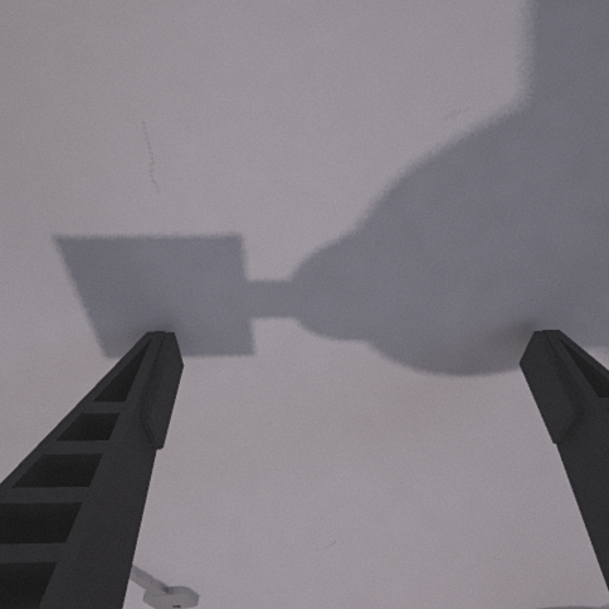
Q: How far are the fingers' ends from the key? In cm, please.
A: 17.3
